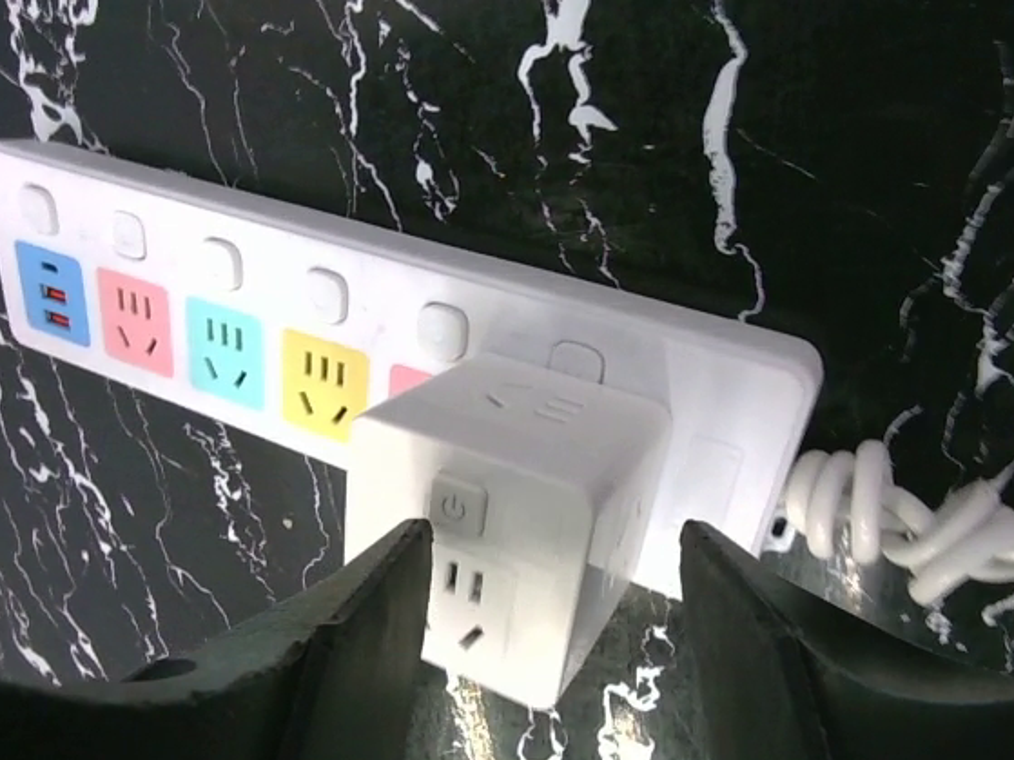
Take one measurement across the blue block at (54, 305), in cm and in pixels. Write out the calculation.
Real size ≈ 3.4 cm
Edge pixels: (47, 248), (59, 338)
Size in pixels = √((59 − 47)² + (338 − 248)²) = 91 px
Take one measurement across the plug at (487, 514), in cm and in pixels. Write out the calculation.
Real size ≈ 7.7 cm
Edge pixels: (442, 666), (532, 367)
Size in pixels = √((532 − 442)² + (666 − 367)²) = 312 px
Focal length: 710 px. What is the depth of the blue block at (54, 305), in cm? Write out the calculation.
Depth = focal length × real size / size in pixels = 710 × 3.4 / 91 = 26.5 cm
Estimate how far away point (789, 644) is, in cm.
8.3
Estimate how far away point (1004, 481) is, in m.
0.190
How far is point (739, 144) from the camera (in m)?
0.187
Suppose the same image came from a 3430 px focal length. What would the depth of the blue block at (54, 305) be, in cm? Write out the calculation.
Depth = focal length × real size / size in pixels = 3430 × 3.4 / 91 = 128.2 cm
